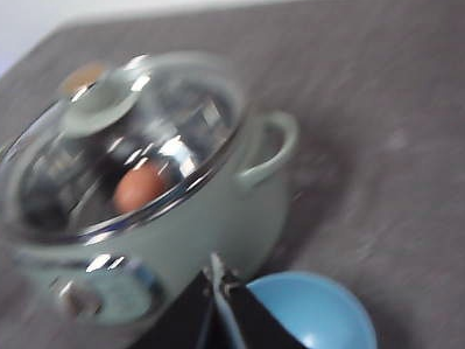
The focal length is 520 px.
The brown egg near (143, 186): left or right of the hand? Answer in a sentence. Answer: With respect to the fingers, the brown egg near (143, 186) is located on the left.
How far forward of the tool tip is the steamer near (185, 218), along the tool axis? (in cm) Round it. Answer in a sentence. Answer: Only counting the approach direction, the steamer near (185, 218) is forward of the fingertip plane by 22 centimeters.
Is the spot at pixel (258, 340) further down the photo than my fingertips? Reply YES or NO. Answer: YES.
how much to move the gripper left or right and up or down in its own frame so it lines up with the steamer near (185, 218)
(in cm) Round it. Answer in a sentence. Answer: It's 2 centimeters left and 9 centimeters down in the gripper's frame.
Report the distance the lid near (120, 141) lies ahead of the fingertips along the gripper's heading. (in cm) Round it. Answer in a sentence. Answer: The approach-axis offset between the TCP and the lid near (120, 141) is 39 centimeters.
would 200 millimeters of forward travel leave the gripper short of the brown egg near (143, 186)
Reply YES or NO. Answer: YES
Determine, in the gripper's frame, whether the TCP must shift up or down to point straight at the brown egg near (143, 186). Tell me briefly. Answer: You'd move down.
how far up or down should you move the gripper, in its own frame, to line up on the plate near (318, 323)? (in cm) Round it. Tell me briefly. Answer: Move the gripper 17 centimeters down.
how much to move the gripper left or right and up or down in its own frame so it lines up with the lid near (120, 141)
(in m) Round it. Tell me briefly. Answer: The gripper should go 0.10 meters left and 0.08 meters down.
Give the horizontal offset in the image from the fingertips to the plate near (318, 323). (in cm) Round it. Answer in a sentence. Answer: Relative to the jaws, the side-to-side position of the plate near (318, 323) is 8 centimeters right.
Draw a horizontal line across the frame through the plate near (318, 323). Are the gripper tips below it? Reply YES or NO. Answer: NO.
